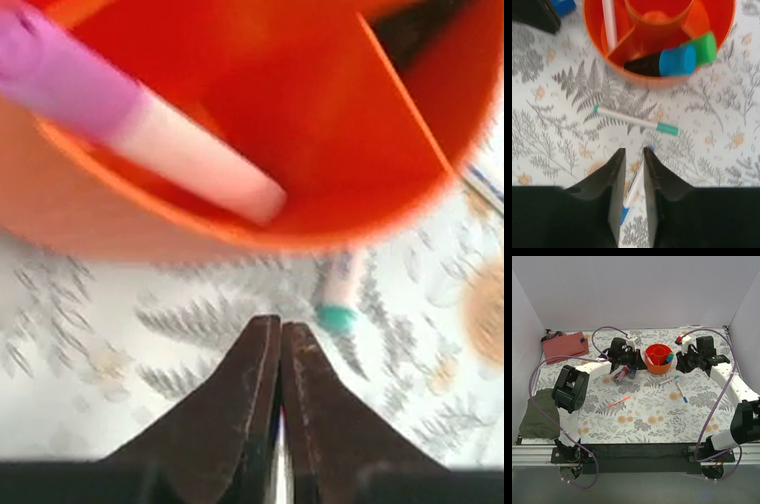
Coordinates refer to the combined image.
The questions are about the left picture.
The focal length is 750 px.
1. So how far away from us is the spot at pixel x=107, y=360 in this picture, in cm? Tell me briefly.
The depth of the spot at pixel x=107, y=360 is 22.0 centimeters.
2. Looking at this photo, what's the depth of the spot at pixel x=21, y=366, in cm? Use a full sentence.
From the viewpoint of this photo, the spot at pixel x=21, y=366 is 20.5 centimeters away.
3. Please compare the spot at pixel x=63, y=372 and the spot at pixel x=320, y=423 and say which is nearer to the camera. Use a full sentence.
Comparing the spot at pixel x=63, y=372 with the spot at pixel x=320, y=423, the nearer to the camera is the spot at pixel x=320, y=423.
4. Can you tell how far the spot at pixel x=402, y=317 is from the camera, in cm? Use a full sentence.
The distance from the camera to the spot at pixel x=402, y=317 is 29.0 centimeters.
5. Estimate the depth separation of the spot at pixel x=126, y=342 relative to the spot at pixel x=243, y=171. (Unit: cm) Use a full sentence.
The front-to-back separation from the spot at pixel x=243, y=171 back to the spot at pixel x=126, y=342 is 5.6 centimeters.
